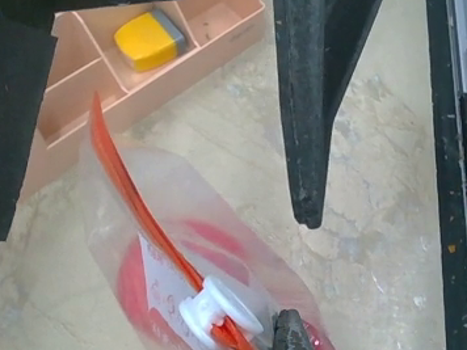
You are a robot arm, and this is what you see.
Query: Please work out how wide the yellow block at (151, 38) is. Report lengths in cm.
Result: 5
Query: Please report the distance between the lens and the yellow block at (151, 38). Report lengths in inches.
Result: 18
